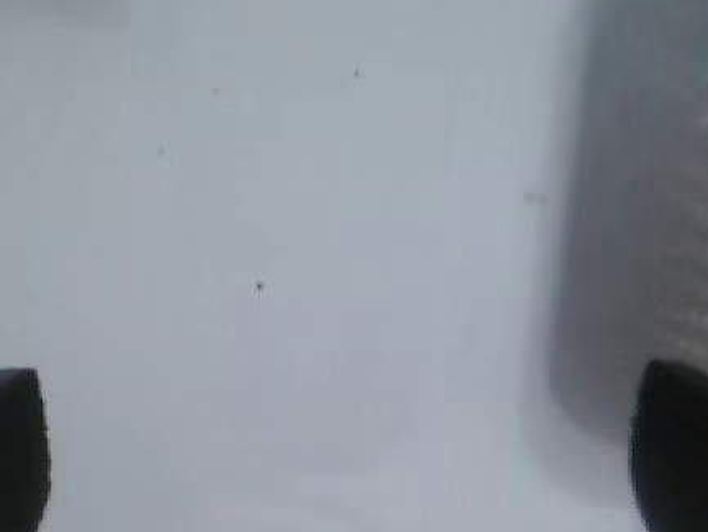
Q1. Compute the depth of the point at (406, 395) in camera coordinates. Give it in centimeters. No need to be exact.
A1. 27 cm.

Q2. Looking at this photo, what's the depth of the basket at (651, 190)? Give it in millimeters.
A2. 244 mm.

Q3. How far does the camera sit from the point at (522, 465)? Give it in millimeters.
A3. 273 mm.

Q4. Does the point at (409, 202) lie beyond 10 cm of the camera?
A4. Yes.

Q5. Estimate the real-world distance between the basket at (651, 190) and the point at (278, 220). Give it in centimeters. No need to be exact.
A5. 11 cm.

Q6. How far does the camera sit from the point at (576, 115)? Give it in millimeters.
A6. 239 mm.

